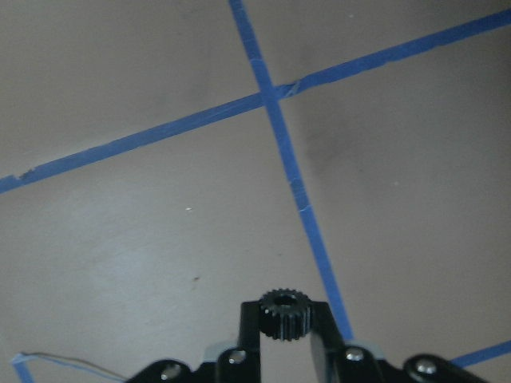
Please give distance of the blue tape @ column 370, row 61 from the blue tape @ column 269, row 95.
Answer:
About 7.4 cm.
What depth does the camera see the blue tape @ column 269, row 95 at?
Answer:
Somewhere near 26.1 cm.
